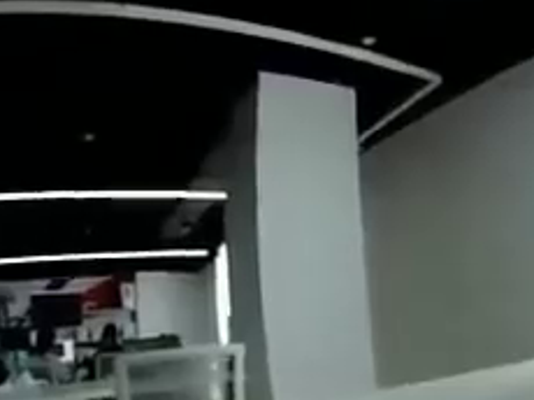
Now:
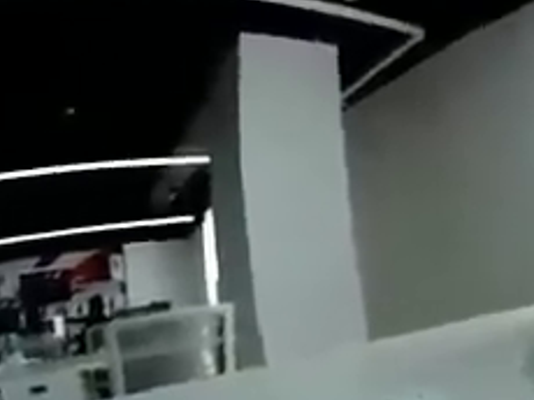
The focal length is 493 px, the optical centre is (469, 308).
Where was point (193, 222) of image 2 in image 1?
[207, 256]
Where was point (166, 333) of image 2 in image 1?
[175, 369]
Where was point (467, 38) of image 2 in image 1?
[484, 85]
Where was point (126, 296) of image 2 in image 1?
[136, 325]
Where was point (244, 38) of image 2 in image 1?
[263, 77]
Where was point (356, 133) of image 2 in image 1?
[371, 177]
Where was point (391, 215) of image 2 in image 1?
[403, 260]
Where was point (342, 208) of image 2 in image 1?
[355, 251]
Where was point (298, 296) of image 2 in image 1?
[308, 337]
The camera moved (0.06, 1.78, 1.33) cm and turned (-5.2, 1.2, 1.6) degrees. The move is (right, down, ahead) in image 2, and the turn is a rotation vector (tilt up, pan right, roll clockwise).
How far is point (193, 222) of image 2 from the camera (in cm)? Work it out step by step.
In image 1: (207, 256)
Lens distortion: too large to triangulate
Depth by eye ≈ 492.1 cm
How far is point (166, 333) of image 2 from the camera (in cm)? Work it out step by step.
In image 1: (175, 369)
Lens distortion: too large to triangulate
Depth by eye ≈ 141.6 cm
